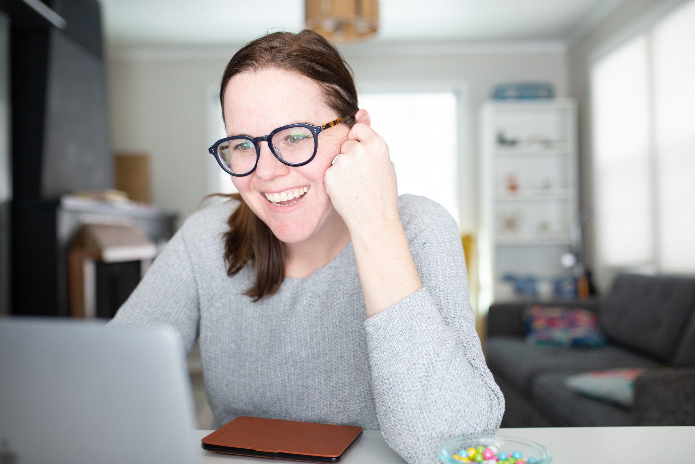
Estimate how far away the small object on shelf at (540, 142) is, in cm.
472.3
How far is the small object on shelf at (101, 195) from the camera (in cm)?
352.7
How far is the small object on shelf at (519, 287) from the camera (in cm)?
459.4
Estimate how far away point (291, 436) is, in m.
0.748
